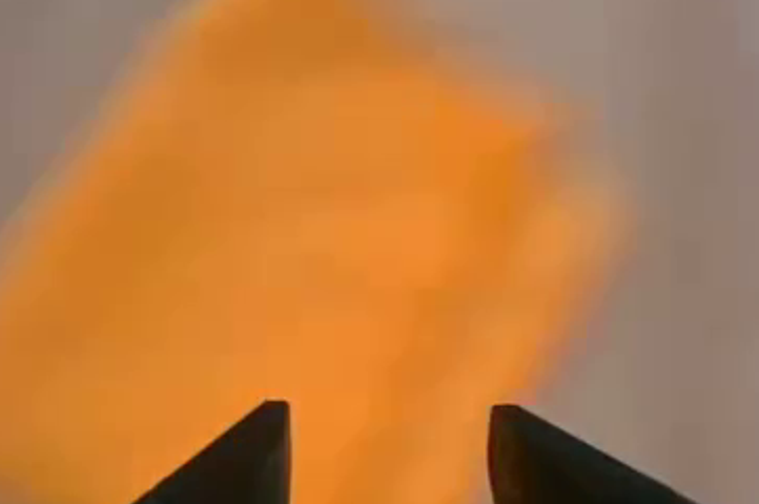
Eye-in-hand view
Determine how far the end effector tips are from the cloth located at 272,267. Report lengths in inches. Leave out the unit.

5.5

